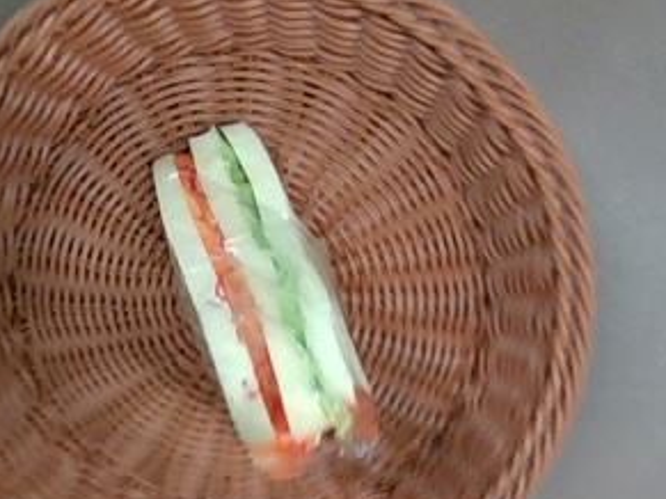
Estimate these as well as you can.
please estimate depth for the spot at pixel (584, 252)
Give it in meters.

approx. 0.358 meters

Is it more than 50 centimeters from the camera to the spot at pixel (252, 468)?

no

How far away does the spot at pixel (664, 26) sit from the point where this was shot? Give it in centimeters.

approx. 40.8 centimeters

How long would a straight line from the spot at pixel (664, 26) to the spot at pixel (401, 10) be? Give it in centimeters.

approx. 13.3 centimeters

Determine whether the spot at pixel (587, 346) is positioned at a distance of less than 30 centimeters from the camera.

no

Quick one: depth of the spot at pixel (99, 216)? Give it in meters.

approx. 0.400 meters

